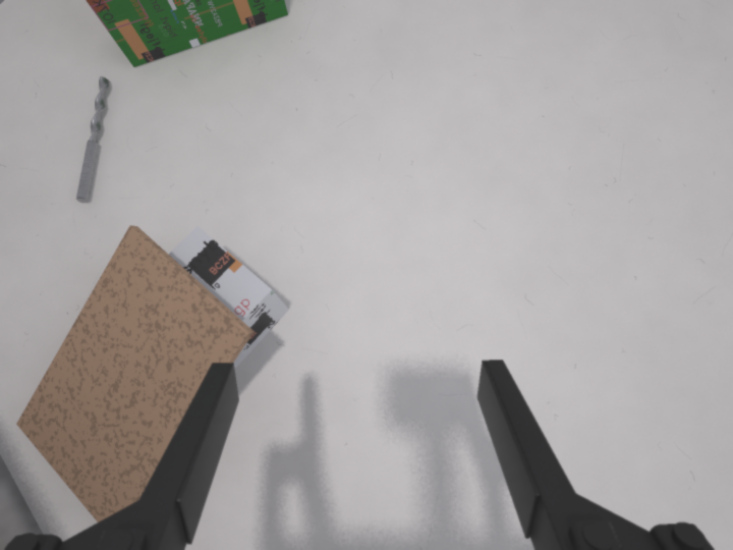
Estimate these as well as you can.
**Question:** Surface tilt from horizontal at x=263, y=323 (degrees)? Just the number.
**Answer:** 90

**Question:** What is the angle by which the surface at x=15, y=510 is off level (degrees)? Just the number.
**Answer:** 90

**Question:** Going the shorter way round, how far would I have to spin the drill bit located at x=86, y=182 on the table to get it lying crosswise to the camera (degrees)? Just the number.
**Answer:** 88

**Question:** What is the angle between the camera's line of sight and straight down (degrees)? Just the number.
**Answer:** 20

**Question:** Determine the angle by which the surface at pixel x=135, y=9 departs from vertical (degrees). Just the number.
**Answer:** 0

